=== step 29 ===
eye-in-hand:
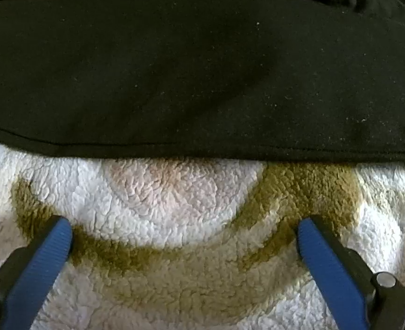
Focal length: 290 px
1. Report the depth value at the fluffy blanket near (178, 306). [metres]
0.096 m
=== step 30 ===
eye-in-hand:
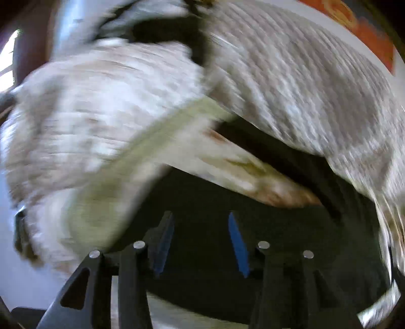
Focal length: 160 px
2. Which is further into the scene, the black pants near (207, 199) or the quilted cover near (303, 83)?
The quilted cover
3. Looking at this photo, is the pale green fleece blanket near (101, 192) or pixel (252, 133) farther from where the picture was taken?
Pixel (252, 133)
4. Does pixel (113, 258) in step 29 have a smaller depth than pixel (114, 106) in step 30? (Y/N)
Y
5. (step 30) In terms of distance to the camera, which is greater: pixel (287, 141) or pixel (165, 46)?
Pixel (287, 141)
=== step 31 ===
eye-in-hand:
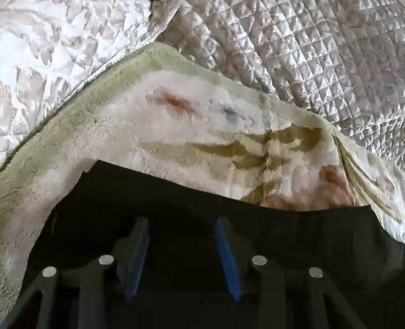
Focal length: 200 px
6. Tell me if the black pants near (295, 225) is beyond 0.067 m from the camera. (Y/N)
Y
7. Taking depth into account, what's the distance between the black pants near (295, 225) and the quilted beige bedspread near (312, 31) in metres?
0.402 m
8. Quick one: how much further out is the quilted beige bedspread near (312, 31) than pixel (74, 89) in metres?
0.124 m
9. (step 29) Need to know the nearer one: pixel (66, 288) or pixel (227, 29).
Pixel (66, 288)
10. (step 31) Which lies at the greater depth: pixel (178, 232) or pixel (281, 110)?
Pixel (281, 110)
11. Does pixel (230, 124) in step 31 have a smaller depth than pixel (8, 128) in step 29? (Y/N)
N
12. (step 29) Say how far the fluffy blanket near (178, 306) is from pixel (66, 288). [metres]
0.043 m
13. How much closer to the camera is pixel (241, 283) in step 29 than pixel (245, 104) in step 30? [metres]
0.332 m
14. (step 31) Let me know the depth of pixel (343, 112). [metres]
0.373 m
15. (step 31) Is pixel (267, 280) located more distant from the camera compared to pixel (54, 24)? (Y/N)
N
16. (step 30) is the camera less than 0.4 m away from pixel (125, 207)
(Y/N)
Y
